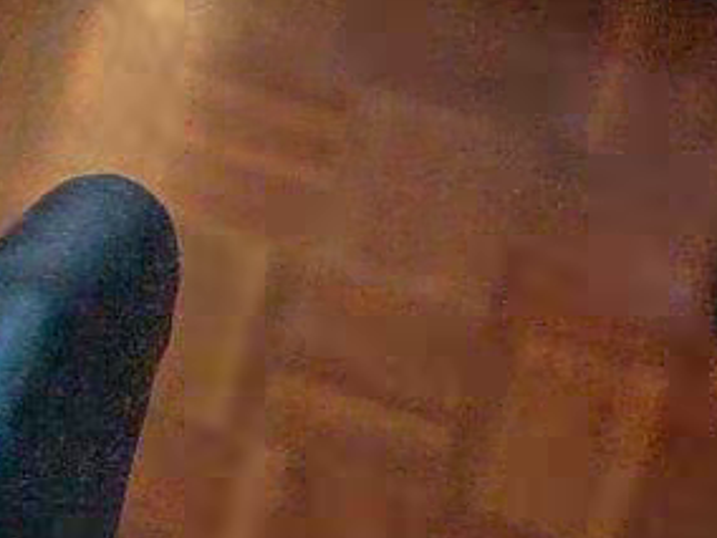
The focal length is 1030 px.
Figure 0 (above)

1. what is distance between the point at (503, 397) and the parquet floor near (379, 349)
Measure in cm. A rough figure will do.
~9 centimeters
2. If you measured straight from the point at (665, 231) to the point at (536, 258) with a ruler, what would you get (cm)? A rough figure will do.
~9 centimeters
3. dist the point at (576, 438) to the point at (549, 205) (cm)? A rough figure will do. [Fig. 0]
~15 centimeters
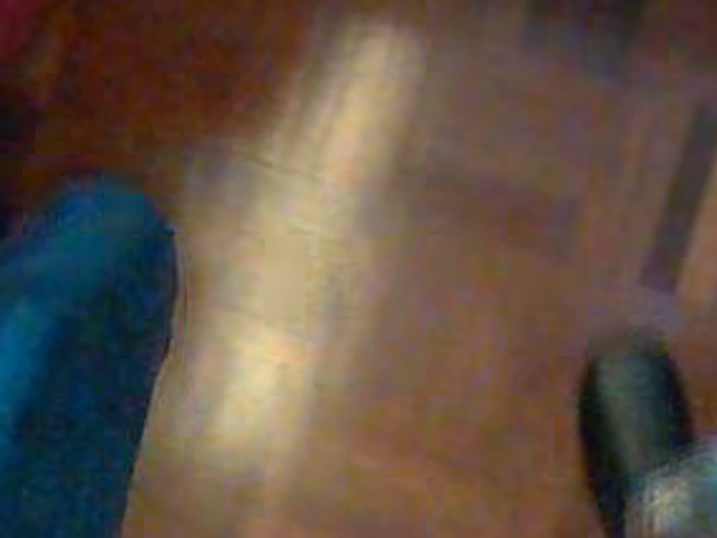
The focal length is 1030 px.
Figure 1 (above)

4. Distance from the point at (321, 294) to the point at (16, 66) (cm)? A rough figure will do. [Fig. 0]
~26 centimeters
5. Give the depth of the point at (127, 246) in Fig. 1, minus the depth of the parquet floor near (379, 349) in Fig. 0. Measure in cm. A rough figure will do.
-59 centimeters
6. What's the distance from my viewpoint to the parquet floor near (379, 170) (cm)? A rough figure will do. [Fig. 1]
~64 centimeters
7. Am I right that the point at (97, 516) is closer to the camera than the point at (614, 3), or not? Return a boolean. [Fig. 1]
true
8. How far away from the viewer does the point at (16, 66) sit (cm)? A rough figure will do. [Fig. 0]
~69 centimeters
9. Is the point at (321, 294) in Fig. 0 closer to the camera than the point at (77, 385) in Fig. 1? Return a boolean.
false
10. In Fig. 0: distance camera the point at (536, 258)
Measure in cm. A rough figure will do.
~66 centimeters
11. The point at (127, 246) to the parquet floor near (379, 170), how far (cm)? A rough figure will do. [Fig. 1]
~56 centimeters
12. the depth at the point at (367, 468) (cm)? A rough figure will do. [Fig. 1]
~65 centimeters
